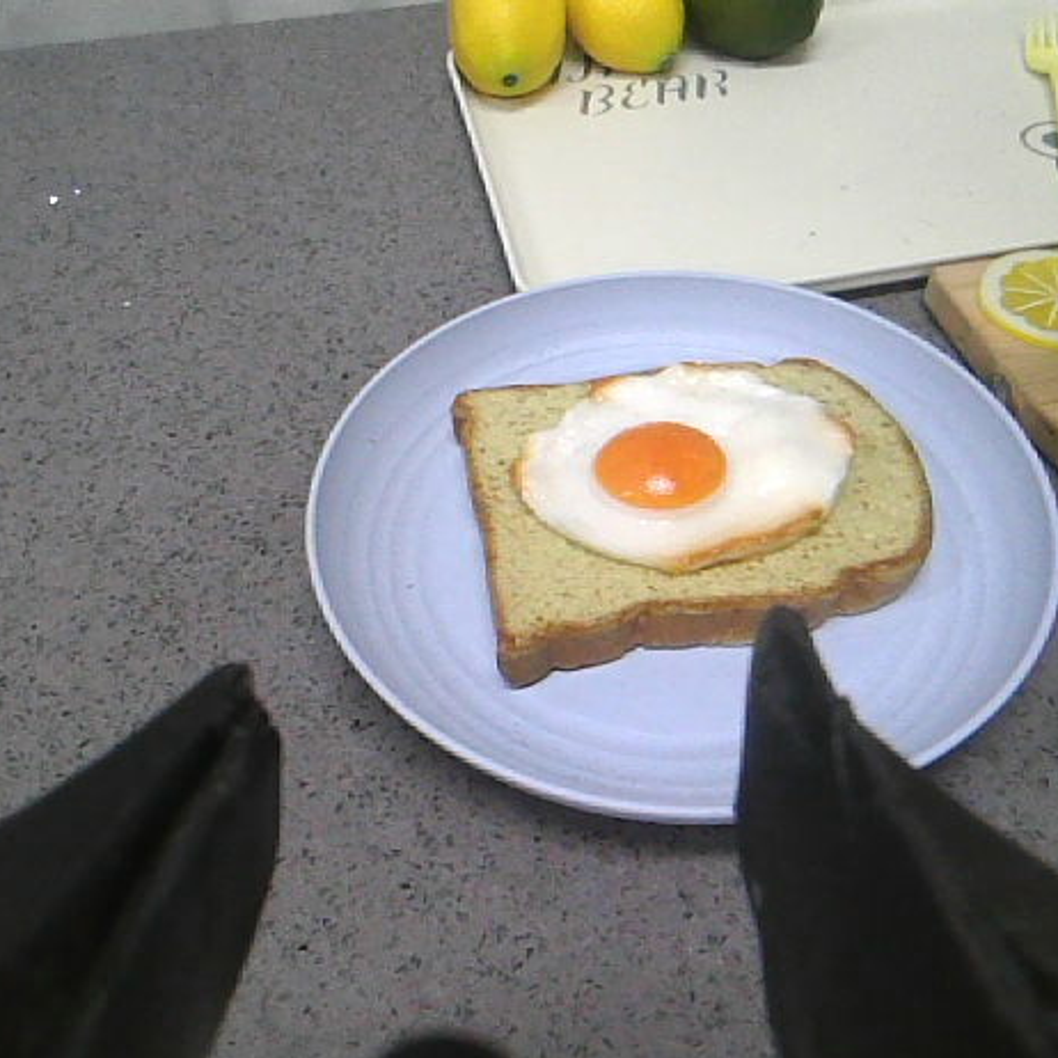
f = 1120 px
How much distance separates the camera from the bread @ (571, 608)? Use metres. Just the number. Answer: 0.324
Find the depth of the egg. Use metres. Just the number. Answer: 0.342
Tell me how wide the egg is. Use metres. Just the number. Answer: 0.091
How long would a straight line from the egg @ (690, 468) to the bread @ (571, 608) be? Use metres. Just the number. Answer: 0.058
